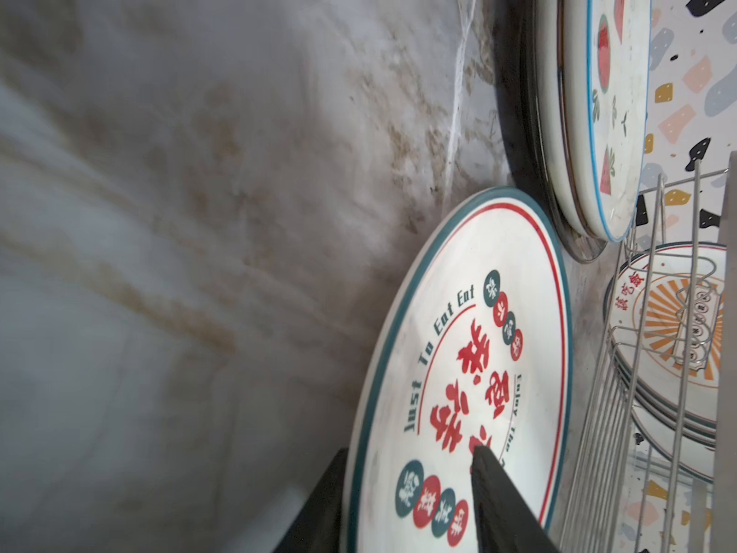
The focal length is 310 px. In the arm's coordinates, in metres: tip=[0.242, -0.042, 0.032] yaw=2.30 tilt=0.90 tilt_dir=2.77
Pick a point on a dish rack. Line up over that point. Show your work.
Dish rack: pixel (646, 334)
Where the gripper would land: (382, 454)
Gap right in the image: about 0.314 m
Gap up in the image: about -0.013 m (as if seen from straight overhead; perspective puts the point's pixel above the landing spot)
Image right, in the arm's axes = (cos(yaw), sin(yaw)) = (cos(2.30), sin(2.30)) = (-0.666, 0.746)
Image up, in the arm's axes = (-sin(yaw), cos(yaw)) = (-0.746, -0.666)
Move = gap right * image right + gap up * image up = 0.314 * (-0.666, 0.746) + (-0.013) * (-0.746, -0.666) = (-0.199, 0.243) m
New position = tip + move = (0.242, -0.042) + (-0.199, 0.243) = (0.043, 0.201) m
Distance to move = sqrt((-0.199)^2 + 0.243^2) = 0.314 m
Lined up before the move (within 0.02 m)? 0.314 >= 0.02, so no
